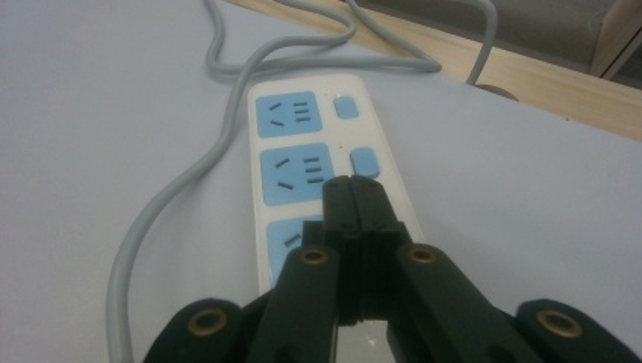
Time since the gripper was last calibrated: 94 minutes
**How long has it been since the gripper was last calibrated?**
94 minutes

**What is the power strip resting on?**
The power strip is on a pale grey tabletop.

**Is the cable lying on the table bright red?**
No, the cable is grey.

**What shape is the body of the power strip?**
It is a long rectangle with rounded corners.

**Check whether the spot at <167, 112> lies at a greater depth than the strip @ <297, 164>.**
Yes

